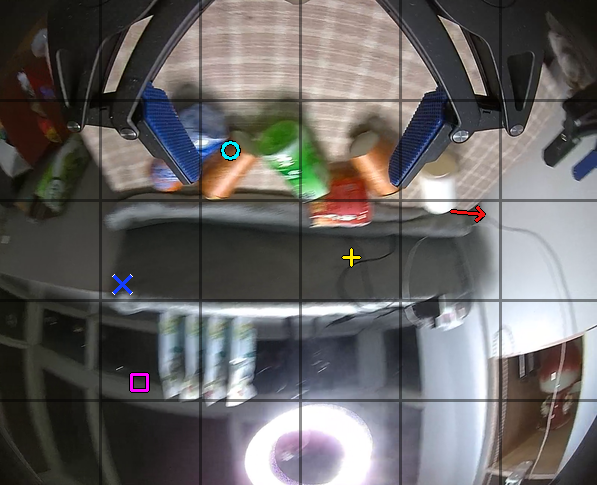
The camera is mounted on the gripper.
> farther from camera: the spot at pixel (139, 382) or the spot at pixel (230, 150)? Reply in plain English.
For the spot at pixel (139, 382) versus the spot at pixel (230, 150), the deeper object is the spot at pixel (139, 382).
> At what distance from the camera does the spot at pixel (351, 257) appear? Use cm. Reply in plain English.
From the lens, the spot at pixel (351, 257) is about 44.4 centimetres away.
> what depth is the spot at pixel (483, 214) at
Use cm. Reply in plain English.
From the lens, the spot at pixel (483, 214) is about 47.0 centimetres away.
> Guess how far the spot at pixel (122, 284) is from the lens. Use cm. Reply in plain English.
The distance between the lens and the spot at pixel (122, 284) is 34.1 centimetres.
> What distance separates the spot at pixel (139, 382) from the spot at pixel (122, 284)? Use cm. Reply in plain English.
Straight-line distance, the spot at pixel (139, 382) to the spot at pixel (122, 284): 92.9 centimetres.
